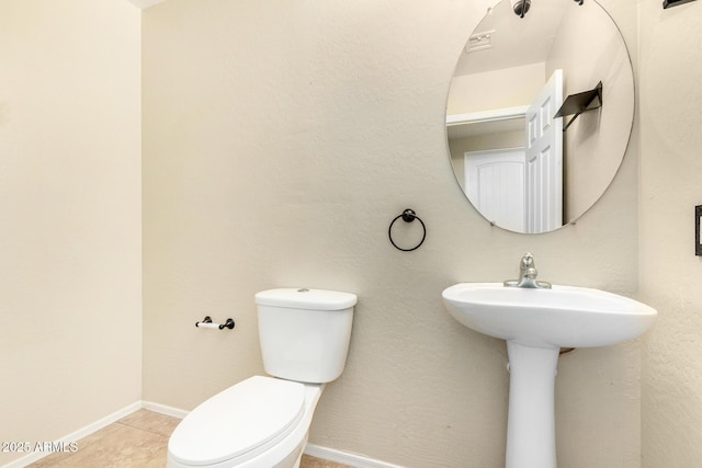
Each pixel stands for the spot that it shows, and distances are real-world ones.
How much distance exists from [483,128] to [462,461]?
4.26ft

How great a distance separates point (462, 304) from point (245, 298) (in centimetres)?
108

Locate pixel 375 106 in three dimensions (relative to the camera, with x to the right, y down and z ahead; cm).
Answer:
(11, -55, 135)

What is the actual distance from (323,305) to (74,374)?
1.34 metres

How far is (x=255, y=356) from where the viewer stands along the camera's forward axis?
155cm

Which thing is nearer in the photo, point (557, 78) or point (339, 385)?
point (557, 78)

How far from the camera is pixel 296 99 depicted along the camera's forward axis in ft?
4.86

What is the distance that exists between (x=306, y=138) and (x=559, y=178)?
105cm

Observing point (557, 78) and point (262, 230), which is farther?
point (262, 230)

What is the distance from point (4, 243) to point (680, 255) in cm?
239

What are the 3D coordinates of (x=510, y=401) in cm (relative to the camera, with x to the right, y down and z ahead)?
(53, 56, 104)

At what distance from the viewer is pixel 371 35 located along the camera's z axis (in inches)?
53.3

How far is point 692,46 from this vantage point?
0.85m

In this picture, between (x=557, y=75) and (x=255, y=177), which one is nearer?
(x=557, y=75)

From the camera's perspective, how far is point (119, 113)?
1.71m

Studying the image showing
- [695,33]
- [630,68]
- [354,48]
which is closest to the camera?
[695,33]

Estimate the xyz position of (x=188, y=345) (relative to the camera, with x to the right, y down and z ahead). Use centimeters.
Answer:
(-89, 61, 171)

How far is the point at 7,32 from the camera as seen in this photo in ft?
4.24

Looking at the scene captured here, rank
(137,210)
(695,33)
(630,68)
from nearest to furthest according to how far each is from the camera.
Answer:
(695,33) → (630,68) → (137,210)

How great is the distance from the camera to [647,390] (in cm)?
102

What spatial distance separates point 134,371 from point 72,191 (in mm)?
1035

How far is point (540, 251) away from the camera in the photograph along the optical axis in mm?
1151

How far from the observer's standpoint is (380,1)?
1.34m
